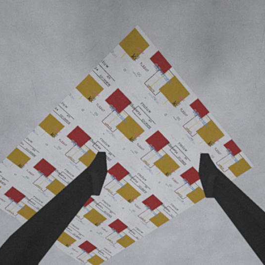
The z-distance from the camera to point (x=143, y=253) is 35 cm.
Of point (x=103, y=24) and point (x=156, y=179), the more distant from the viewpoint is point (x=156, y=179).
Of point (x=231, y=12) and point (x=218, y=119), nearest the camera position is point (x=231, y=12).
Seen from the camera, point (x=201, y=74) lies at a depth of 23 cm.
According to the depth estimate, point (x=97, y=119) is 26 cm from the camera.
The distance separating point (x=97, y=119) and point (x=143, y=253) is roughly 22 cm.
